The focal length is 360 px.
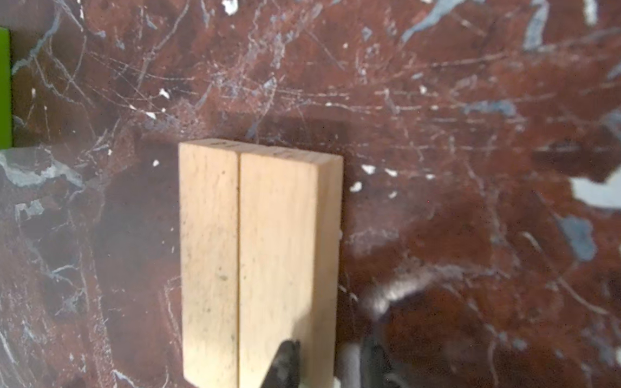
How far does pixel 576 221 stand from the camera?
2.89 inches

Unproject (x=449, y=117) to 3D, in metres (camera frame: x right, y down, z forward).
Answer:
(0.032, -0.017, 0.082)

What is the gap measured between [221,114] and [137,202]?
0.197 ft

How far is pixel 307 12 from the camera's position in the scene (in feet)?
0.316

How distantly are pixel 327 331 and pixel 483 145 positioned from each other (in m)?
0.062

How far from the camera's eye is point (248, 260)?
0.344ft

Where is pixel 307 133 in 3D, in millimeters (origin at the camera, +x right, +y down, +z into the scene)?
(-1, -16, 104)

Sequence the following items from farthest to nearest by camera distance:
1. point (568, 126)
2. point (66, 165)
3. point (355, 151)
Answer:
point (66, 165)
point (355, 151)
point (568, 126)

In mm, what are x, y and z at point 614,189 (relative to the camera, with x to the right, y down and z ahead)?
(59, -1, 69)

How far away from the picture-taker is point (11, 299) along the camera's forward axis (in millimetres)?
246

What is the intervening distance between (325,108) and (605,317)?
0.076m

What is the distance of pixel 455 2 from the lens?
7.6cm

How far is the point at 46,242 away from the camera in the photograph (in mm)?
206

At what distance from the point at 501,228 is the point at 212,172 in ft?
0.249

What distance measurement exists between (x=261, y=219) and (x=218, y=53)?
0.179 feet

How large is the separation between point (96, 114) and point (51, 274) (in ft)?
0.324

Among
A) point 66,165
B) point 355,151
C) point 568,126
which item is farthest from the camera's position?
point 66,165

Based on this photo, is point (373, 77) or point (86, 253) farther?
point (86, 253)

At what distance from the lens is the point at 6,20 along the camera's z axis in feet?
0.625

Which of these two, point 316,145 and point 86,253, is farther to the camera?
point 86,253

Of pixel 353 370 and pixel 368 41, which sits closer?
pixel 368 41

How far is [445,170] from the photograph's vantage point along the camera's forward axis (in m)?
0.085

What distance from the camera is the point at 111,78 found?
0.150 meters
